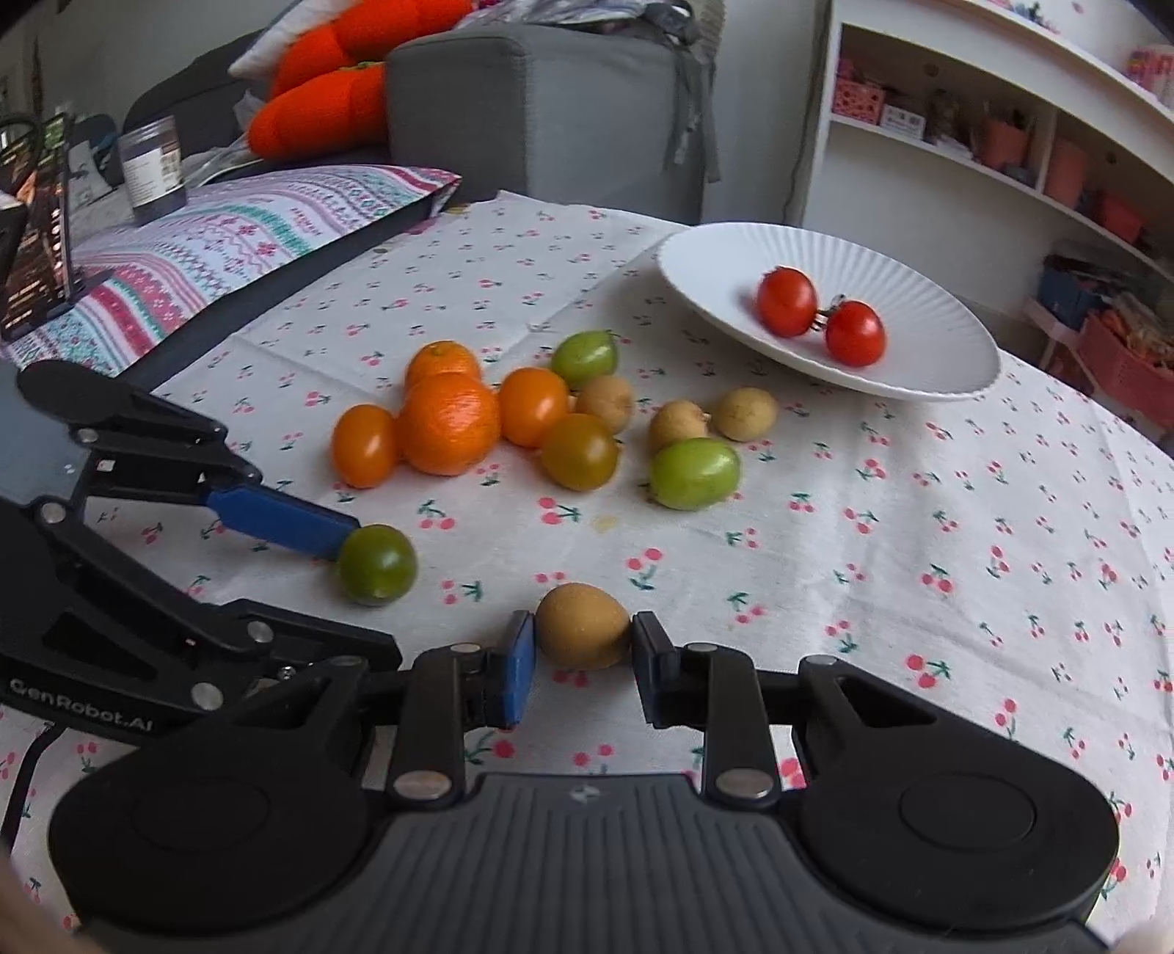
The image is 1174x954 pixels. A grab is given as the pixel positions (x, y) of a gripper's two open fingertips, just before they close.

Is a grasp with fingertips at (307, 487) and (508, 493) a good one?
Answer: No

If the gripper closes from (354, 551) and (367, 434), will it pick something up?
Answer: No

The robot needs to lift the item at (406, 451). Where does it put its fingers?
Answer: [[326, 452], [515, 458]]

